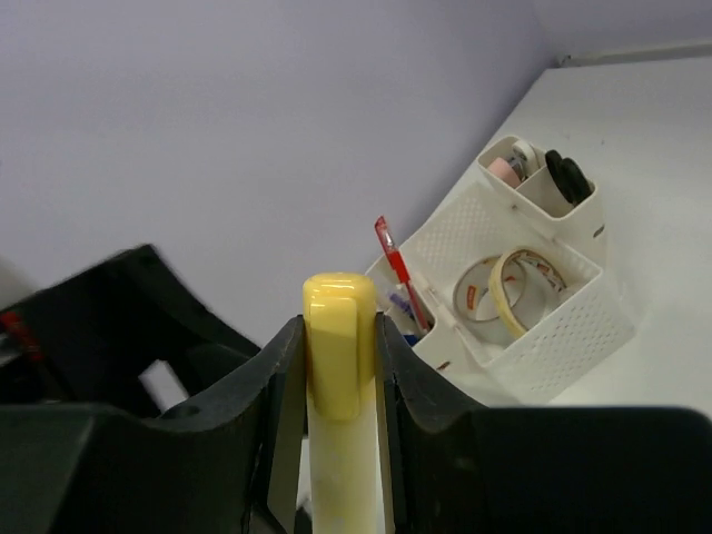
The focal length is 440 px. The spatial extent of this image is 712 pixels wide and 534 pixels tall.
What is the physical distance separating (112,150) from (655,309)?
561 mm

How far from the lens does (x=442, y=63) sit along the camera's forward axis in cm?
61.9

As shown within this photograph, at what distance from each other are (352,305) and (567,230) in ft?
0.896

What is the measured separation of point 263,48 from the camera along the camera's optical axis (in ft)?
1.662

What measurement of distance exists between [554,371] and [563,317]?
64mm

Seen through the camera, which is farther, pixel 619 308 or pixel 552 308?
pixel 552 308

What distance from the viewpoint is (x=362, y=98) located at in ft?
1.908

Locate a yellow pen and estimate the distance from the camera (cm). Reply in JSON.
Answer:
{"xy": [339, 384], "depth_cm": 14.2}

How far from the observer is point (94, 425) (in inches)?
1.34

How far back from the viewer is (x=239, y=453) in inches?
2.38

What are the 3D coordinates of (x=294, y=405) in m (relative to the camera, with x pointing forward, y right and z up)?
(0.106, -0.015, -0.033)

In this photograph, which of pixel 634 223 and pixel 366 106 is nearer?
pixel 634 223

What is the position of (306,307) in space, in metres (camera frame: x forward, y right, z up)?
(0.139, -0.016, -0.012)

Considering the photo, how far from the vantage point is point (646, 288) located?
40.2 centimetres

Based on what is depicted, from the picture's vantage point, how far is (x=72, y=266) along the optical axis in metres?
0.488

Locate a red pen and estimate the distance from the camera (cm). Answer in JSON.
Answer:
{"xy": [394, 263], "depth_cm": 40.7}

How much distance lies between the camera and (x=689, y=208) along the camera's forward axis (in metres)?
0.418

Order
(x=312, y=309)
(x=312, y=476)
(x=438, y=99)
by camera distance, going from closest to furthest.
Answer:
(x=312, y=309) < (x=312, y=476) < (x=438, y=99)

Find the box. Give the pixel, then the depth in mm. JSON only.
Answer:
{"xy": [555, 316], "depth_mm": 337}

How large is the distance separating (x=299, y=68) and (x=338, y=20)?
0.077m
